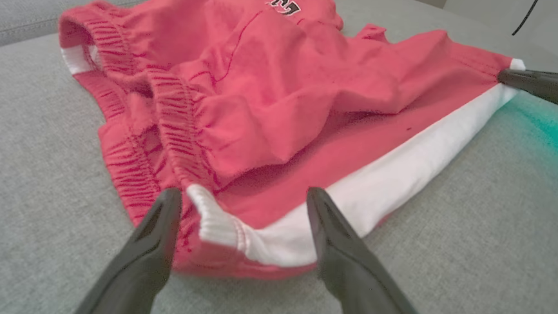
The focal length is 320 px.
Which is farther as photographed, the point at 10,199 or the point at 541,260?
the point at 541,260

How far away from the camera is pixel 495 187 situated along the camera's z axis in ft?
0.66

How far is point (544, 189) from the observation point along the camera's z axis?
21.6 centimetres

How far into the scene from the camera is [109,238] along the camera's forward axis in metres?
0.12

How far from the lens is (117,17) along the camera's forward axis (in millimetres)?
177

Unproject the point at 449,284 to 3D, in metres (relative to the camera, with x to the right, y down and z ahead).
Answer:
(0.076, 0.058, 0.146)

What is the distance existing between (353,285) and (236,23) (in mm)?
192

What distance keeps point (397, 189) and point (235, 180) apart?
0.08m

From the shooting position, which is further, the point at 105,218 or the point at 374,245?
the point at 374,245

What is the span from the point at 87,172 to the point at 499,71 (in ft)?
1.02

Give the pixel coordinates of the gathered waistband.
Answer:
[172,116]

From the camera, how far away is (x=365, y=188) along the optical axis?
157 millimetres

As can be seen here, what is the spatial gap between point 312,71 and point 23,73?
0.20m

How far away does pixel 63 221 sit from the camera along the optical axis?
12.0cm

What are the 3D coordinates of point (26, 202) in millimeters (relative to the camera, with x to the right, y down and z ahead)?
(-109, 19, 123)

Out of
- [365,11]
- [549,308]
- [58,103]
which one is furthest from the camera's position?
[365,11]

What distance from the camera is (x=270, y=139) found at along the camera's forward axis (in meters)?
0.15

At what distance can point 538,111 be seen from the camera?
0.950ft
